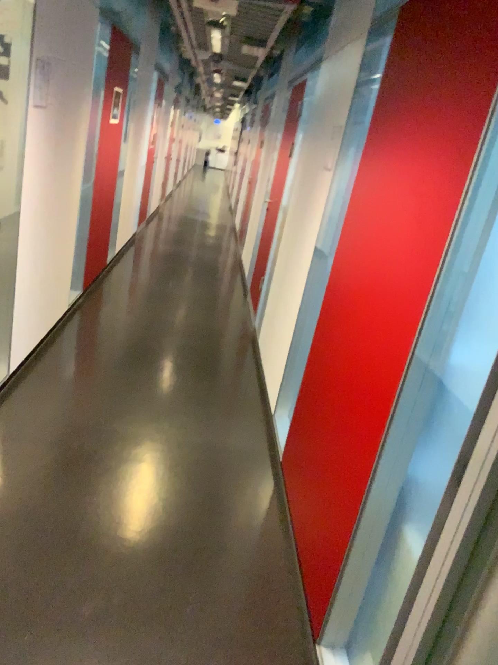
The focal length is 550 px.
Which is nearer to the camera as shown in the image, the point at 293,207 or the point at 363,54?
the point at 363,54

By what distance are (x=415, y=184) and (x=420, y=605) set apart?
1118 millimetres

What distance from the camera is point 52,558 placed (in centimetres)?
198

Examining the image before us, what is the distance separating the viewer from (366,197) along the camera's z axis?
6.81 ft

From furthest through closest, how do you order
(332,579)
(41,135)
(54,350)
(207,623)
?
1. (54,350)
2. (41,135)
3. (207,623)
4. (332,579)

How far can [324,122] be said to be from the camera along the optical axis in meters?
2.97

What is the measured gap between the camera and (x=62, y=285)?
4.05 m

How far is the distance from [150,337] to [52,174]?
146 cm

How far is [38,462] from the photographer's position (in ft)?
8.18

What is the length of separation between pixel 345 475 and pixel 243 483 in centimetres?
101

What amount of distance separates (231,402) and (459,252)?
2340mm

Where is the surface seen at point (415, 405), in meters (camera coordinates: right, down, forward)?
(0.45, 0.22, 1.49)

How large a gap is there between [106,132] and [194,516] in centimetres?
347

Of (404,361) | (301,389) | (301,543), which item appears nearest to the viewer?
(404,361)

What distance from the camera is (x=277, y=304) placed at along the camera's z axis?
3.37 m

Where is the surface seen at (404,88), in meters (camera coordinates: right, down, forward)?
(0.52, -0.79, 1.83)

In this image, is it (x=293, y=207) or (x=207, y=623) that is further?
(x=293, y=207)

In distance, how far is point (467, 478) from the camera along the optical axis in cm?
85

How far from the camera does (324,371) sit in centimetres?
223

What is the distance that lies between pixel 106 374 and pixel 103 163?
214cm

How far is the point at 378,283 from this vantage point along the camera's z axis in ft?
5.76

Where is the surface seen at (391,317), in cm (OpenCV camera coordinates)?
(42, -2, 160)

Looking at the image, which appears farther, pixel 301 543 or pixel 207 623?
pixel 301 543
